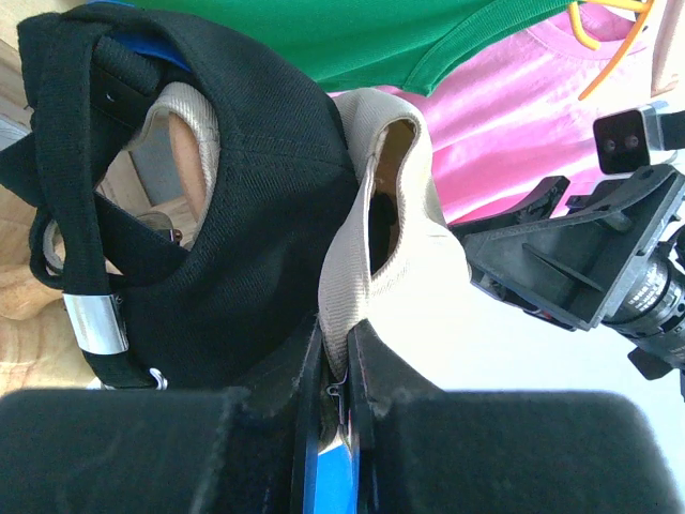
Say the depth of the spot at 520,240.
approximately 9.1 inches
Say the depth of the spot at 58,120.
approximately 5.0 inches
Say the depth of the spot at 125,229.
approximately 5.3 inches
